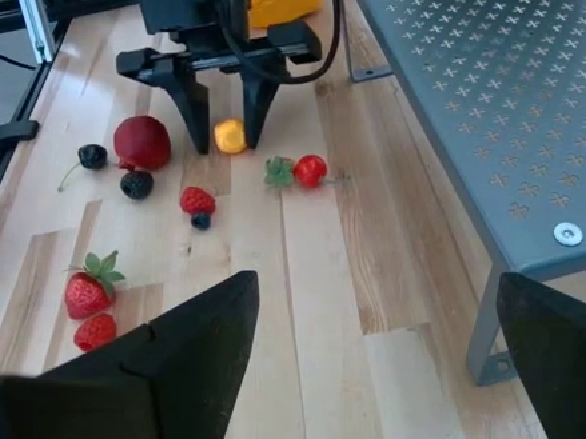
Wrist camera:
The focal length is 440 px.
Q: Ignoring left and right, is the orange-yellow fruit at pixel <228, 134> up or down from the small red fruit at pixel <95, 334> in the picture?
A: up
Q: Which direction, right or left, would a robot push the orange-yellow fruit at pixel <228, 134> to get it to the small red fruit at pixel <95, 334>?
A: left
